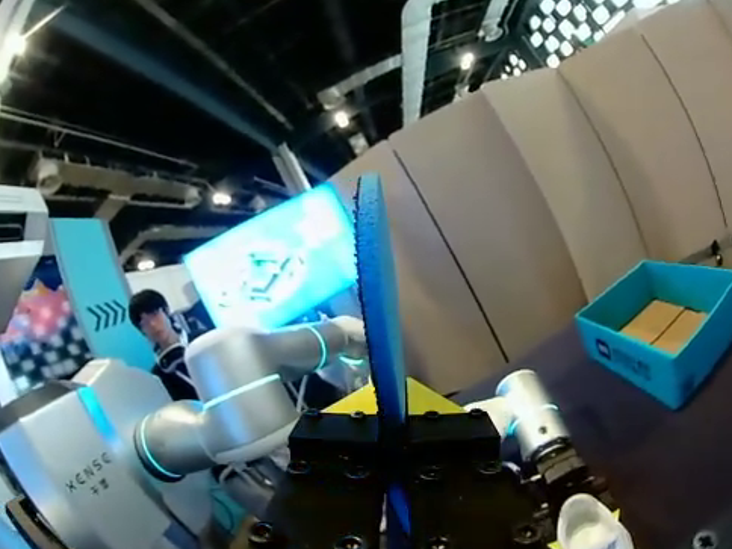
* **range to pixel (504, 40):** 442 cm
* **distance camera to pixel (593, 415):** 52 cm
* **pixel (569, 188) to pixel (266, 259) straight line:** 192 cm
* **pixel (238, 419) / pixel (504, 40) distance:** 674 cm
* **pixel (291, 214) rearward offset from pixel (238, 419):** 151 cm
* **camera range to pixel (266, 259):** 182 cm
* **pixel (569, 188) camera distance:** 166 cm
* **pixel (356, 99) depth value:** 557 cm
